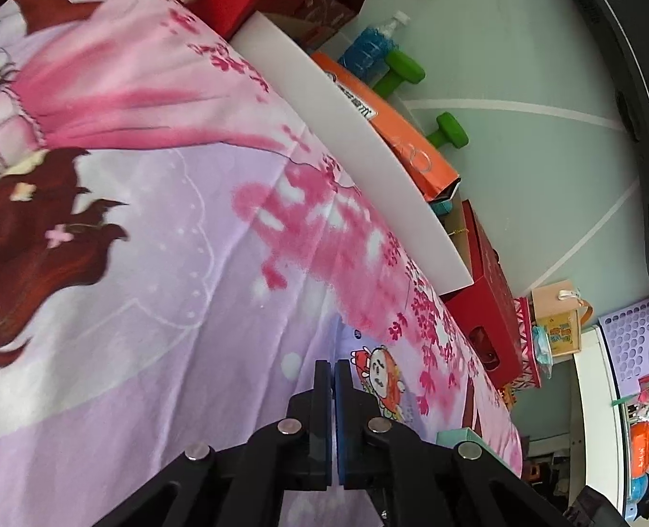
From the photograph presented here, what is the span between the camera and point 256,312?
13.8 cm

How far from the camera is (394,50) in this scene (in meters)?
0.394

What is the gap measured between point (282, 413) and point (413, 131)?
298mm

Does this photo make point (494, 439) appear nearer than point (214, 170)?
No

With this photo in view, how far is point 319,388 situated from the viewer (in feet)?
0.329

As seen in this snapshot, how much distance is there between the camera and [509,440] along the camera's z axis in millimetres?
402

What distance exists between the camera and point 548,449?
1157 mm

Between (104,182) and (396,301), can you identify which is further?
(396,301)

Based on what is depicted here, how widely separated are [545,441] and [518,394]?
2.655 ft

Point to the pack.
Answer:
(379,375)

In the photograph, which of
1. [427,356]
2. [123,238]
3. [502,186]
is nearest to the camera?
[123,238]

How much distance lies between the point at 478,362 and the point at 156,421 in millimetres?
429

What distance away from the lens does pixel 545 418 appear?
1.076m

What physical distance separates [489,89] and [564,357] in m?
0.771

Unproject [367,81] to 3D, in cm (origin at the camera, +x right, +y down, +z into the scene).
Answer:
(7.5, -33.4, 45.3)

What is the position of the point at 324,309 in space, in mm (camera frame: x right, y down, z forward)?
(0, 28, 175)

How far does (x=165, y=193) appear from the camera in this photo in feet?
0.401

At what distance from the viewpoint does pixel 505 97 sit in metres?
0.424
